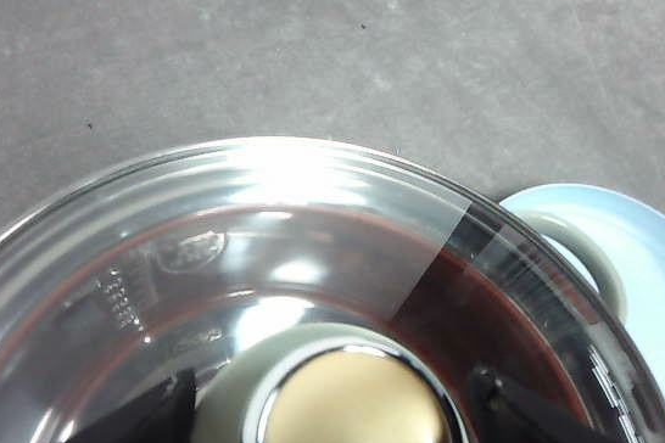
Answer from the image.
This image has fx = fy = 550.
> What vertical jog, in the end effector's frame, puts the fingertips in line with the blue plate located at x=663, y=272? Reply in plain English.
Move 6.8 cm down.
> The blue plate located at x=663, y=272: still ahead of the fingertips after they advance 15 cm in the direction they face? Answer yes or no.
yes
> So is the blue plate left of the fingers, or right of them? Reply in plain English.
For the blue plate, it's right.
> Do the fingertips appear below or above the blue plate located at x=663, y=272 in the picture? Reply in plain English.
The fingertips appear below the blue plate located at x=663, y=272 in the picture.
